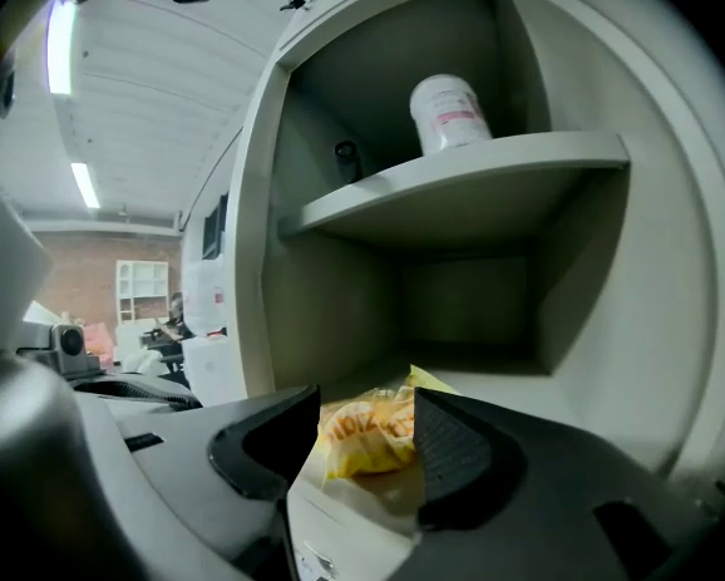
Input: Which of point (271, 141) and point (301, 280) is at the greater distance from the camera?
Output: point (301, 280)
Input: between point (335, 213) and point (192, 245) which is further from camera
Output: point (192, 245)
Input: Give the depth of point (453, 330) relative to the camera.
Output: 415 mm
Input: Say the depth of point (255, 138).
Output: 133 mm
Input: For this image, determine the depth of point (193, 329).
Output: 890 mm
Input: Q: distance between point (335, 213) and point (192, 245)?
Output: 3812 mm
